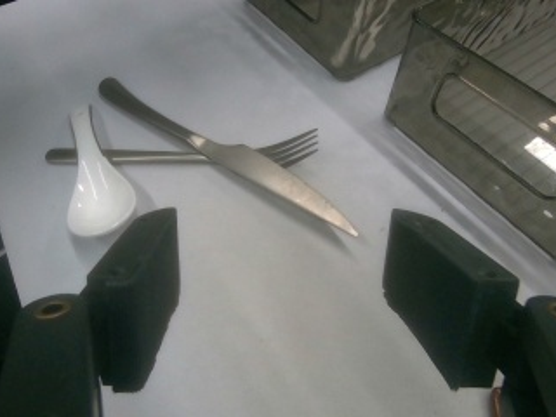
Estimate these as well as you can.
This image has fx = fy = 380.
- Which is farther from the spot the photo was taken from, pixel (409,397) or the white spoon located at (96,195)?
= white spoon located at (96,195)
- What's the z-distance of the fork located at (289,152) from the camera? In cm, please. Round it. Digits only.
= 25
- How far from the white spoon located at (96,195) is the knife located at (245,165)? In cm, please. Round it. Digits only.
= 10
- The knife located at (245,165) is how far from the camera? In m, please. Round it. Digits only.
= 0.24
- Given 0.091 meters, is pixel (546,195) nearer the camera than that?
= no
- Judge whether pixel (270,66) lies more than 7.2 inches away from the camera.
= yes
